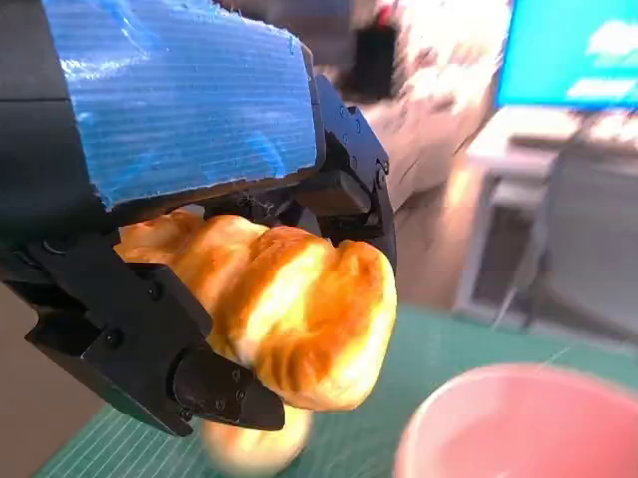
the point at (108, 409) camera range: 32 centimetres
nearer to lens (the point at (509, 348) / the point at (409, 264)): the point at (509, 348)
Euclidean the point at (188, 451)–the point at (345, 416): 13 centimetres
